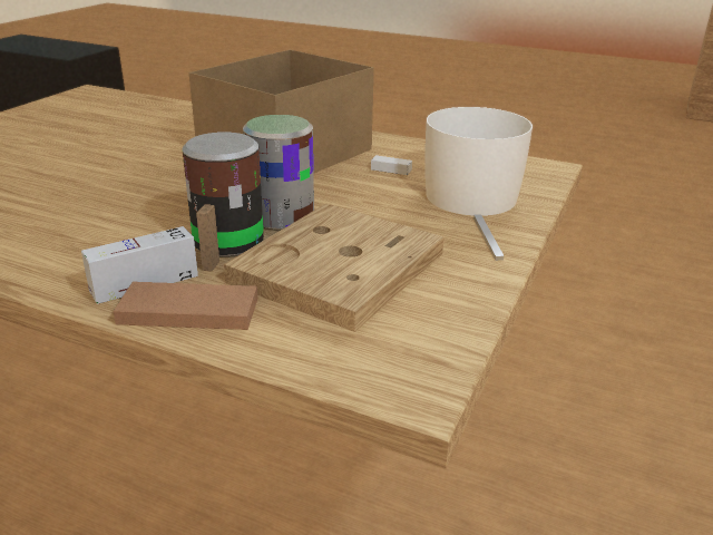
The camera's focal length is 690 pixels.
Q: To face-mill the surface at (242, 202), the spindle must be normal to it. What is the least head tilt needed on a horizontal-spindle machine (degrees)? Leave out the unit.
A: 0
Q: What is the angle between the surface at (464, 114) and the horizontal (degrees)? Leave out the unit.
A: 90
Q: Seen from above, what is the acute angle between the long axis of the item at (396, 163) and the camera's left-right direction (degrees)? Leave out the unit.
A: 20
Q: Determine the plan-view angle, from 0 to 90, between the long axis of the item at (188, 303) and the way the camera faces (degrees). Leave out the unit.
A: 88
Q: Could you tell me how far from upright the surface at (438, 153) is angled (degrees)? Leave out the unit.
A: 2
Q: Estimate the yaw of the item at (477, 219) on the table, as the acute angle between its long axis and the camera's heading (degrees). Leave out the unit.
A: 5
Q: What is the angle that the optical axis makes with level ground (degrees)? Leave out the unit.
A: 30
